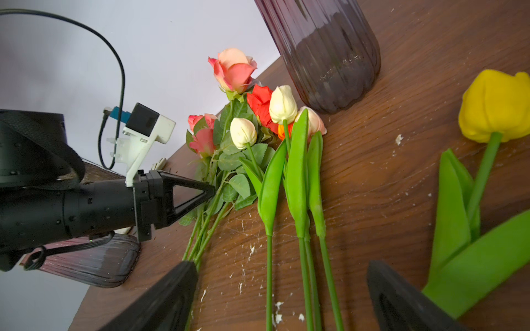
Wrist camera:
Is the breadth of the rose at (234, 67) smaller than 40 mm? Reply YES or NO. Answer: NO
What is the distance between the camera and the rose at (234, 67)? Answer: 286 mm, roughly.
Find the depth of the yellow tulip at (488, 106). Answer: That's 116 mm.
